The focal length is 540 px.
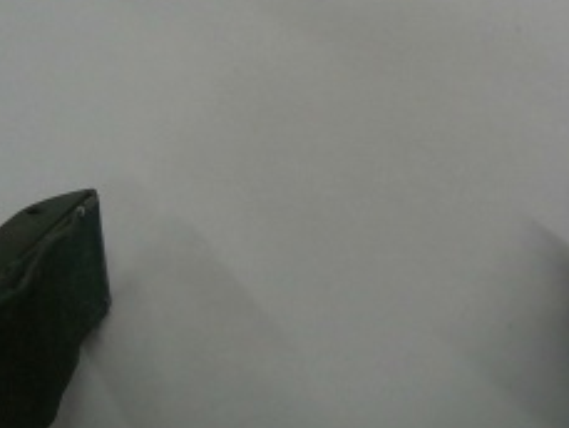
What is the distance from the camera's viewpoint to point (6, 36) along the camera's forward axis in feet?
0.465

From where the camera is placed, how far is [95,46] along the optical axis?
0.461ft

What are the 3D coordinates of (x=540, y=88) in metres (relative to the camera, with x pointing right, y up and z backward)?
(0.066, 0.032, -0.136)

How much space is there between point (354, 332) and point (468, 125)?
5.9 centimetres

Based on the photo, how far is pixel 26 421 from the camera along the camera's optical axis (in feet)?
0.232

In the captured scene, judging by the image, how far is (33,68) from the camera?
0.138 meters

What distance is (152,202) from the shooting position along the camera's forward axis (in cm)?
12.3

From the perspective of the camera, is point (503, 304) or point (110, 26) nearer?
point (503, 304)

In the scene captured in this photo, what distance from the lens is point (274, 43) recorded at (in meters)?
0.141

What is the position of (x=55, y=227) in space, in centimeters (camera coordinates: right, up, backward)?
(-3.2, -0.2, -7.8)

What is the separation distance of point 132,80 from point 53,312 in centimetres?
7.7

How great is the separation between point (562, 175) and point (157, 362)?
0.329 ft

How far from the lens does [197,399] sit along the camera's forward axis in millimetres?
107

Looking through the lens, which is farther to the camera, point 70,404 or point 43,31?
point 43,31

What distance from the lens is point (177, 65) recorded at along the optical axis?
138 mm

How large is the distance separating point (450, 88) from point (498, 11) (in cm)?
3.1

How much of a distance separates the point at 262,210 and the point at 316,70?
0.135 feet

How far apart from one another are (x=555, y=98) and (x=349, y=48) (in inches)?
2.15

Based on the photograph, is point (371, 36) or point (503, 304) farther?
point (371, 36)

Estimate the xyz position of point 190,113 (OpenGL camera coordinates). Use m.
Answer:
(-0.023, 0.025, -0.133)

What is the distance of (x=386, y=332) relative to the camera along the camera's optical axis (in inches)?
4.43
